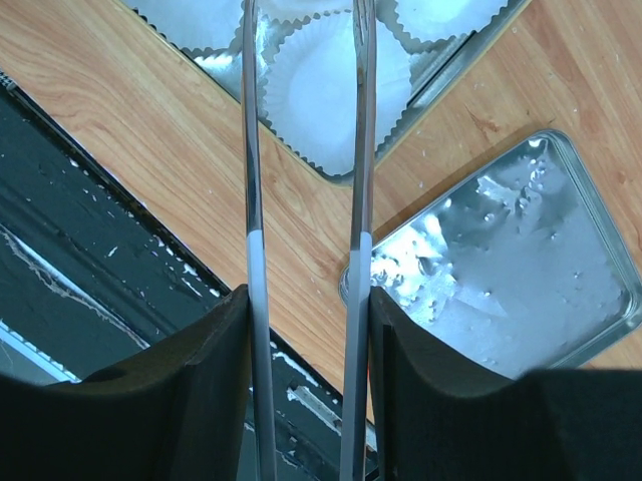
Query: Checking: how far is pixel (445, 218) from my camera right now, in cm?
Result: That's 30 cm.
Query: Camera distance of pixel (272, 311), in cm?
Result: Estimated at 31 cm.
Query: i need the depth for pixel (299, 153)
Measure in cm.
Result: 26 cm or so.
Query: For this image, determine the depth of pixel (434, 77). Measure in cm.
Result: I'd estimate 25 cm.
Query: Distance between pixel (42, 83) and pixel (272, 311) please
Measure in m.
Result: Best guess: 0.20 m.
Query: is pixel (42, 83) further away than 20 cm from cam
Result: yes
